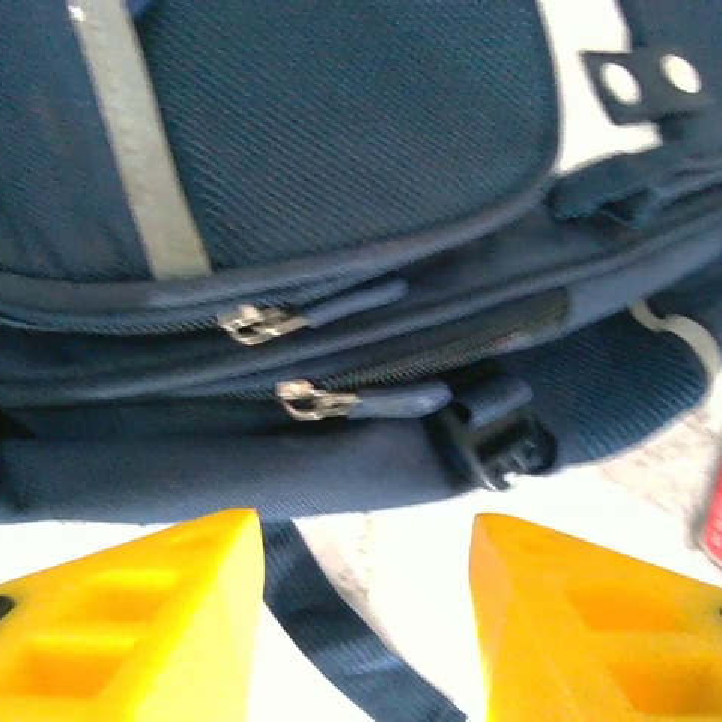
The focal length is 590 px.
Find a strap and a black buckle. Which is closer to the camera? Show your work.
Strap: at (318, 602), depth ≈ 21.7 cm
Black buckle: at (498, 444), depth ≈ 16.3 cm
Comparison: 16.3 < 21.7
Answer: black buckle
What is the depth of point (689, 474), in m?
0.326
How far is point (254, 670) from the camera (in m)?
0.206
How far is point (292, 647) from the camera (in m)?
0.212
